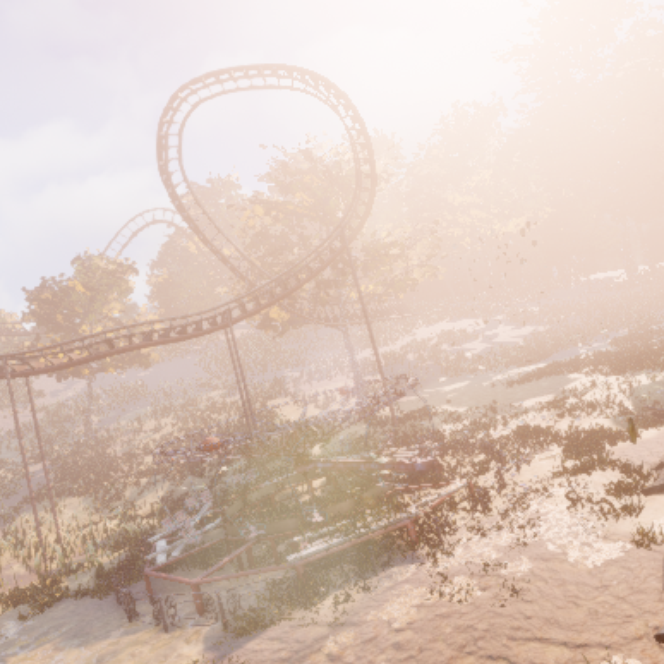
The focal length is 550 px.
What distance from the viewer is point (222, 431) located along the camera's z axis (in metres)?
43.8

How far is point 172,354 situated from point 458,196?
1727 inches

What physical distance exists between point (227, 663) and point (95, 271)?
39.8 m

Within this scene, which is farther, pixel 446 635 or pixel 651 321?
pixel 651 321

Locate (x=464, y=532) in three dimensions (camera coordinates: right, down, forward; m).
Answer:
(3.64, 5.39, 15.33)

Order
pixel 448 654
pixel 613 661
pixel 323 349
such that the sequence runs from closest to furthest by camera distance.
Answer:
pixel 613 661 → pixel 448 654 → pixel 323 349

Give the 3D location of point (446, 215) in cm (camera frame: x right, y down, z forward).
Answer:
(1395, -1428, 6467)

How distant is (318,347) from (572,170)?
129ft

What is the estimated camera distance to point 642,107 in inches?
2553

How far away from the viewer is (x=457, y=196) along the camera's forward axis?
64.1 meters

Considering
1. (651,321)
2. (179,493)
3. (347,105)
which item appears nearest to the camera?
(347,105)

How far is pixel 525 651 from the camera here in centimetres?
998

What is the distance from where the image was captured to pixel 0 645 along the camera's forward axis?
58.6 feet

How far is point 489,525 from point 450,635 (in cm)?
499

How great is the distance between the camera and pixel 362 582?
46.4 ft

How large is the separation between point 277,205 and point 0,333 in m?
38.2

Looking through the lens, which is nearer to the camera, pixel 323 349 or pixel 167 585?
pixel 167 585

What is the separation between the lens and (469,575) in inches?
504

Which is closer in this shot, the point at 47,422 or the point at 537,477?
the point at 537,477

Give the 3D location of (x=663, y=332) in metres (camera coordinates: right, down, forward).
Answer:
(23.97, -0.12, 38.71)

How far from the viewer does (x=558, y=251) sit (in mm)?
71952

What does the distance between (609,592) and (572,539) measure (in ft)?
7.50

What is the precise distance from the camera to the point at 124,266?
4693 centimetres
